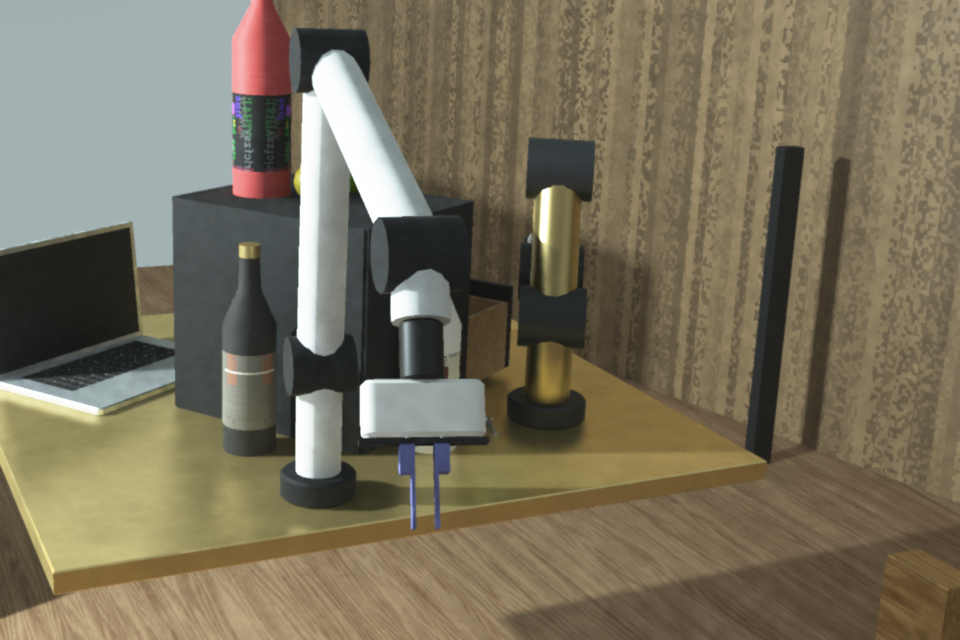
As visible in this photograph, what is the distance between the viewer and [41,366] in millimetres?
2256

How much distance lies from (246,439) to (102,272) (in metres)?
0.58

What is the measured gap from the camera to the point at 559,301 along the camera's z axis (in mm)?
2081

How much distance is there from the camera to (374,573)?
3.53 m

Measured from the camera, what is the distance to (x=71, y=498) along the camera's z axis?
1778 mm

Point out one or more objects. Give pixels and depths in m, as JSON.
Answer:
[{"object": "bottle", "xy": [249, 363], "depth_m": 1.909}]

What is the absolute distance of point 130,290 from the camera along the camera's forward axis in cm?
242.2

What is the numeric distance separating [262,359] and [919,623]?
1.84 meters

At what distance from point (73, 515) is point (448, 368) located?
55.2 cm

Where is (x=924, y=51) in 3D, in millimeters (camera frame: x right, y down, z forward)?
(1317, -795, 4053)

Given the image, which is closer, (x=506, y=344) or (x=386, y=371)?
(x=386, y=371)

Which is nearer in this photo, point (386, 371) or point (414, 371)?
point (414, 371)

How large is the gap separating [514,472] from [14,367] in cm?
85.5

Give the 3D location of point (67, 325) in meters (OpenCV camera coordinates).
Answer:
(-0.693, 0.009, 2.298)

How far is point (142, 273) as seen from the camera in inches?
253.95

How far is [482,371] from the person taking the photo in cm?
229.3

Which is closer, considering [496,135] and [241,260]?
[241,260]

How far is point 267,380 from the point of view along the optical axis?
6.330 ft
